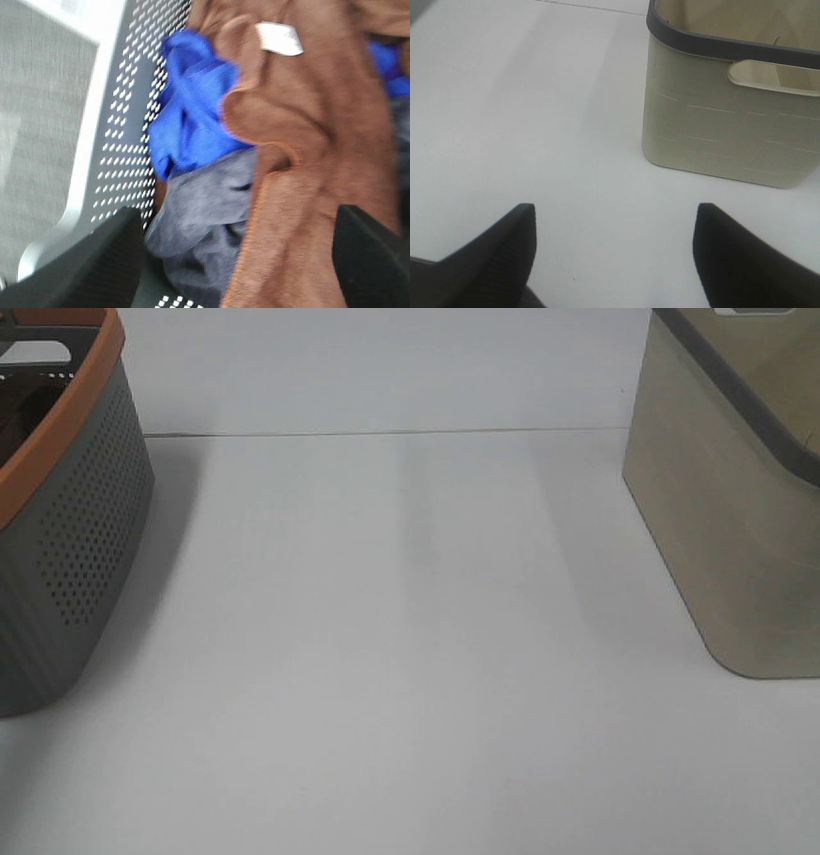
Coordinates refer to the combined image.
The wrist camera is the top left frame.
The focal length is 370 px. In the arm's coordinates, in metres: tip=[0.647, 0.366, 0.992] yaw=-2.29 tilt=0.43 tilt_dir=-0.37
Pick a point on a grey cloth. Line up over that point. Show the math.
Grey cloth: pixel (205, 219)
Going straight down, the gripper lands at: (264, 188)
Gap right in the picture ≈ -0.047 m
Gap up in the picture ≈ -0.028 m
Picture right, in the arm's axes = (cos(yaw), sin(yaw)) = (cos(-2.29), sin(-2.29)) = (-0.659, -0.752)
Picture up, in the arm's axes = (-sin(yaw), cos(yaw)) = (0.752, -0.659)
Move = gap right × picture right + gap up × picture up = -0.047 × (-0.659, -0.752) + (-0.028) × (0.752, -0.659) = (0.010, 0.054) m
Goal = tip + move = (0.647, 0.366) + (0.010, 0.054) = (0.657, 0.420) m
Distance to move = √(0.010² + 0.054²) = 0.055 m
Lined up already (within 0.02 m)? 0.055 ≥ 0.02, so no
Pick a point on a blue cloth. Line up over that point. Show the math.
Blue cloth: pixel (191, 115)
Going straight down, the gripper lands at: (264, 188)
Gap right in the picture ≈ -0.064 m
Gap up in the picture ≈ 0.057 m
Picture right, in the arm's axes = (cos(yaw), sin(yaw)) = (cos(-2.29), sin(-2.29)) = (-0.659, -0.752)
Picture up, in the arm's axes = (-sin(yaw), cos(yaw)) = (0.752, -0.659)
Move = gap right × picture right + gap up × picture up = -0.064 × (-0.659, -0.752) + 0.057 × (0.752, -0.659) = (0.085, 0.011) m
Goal = tip + move = (0.647, 0.366) + (0.085, 0.011) = (0.732, 0.377) m
Distance to move = √(0.085² + 0.011²) = 0.086 m
Lined up already (within 0.02 m)? 0.086 ≥ 0.02, so no
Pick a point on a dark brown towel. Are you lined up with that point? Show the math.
Dark brown towel: pixel (312, 144)
Going straight down, the gripper lands at: (264, 188)
Gap right in the picture ≈ 0.034 m
Gap up in the picture ≈ 0.031 m
Picture right, in the arm's axes = (cos(yaw), sin(yaw)) = (cos(-2.29), sin(-2.29)) = (-0.659, -0.752)
Picture up, in the arm's axes = (-sin(yaw), cos(yaw)) = (0.752, -0.659)
Move = gap right × picture right + gap up × picture up = 0.034 × (-0.659, -0.752) + 0.031 × (0.752, -0.659) = (0.001, -0.046) m
Goal = tip + move = (0.647, 0.366) + (0.001, -0.046) = (0.648, 0.320) m
Distance to move = √(0.001² + (-0.046)²) = 0.046 m
Lined up (within 0.02 m)? 0.046 ≥ 0.02, so no
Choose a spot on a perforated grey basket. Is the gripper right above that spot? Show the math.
Perforated grey basket: pixel (122, 122)
Going straight down, the gripper lands at: (264, 188)
Gap right in the picture ≈ -0.109 m
Gap up in the picture ≈ 0.047 m
Picture right, in the arm's axes = (cos(yaw), sin(yaw)) = (cos(-2.29), sin(-2.29)) = (-0.659, -0.752)
Picture up, in the arm's axes = (-sin(yaw), cos(yaw)) = (0.752, -0.659)
Move = gap right × picture right + gap up × picture up = -0.109 × (-0.659, -0.752) + 0.047 × (0.752, -0.659) = (0.107, 0.051) m
Goal = tip + move = (0.647, 0.366) + (0.107, 0.051) = (0.754, 0.417) m
Distance to move = √(0.107² + 0.051²) = 0.119 m
Lined up (within 0.02 m)? 0.119 ≥ 0.02, so no
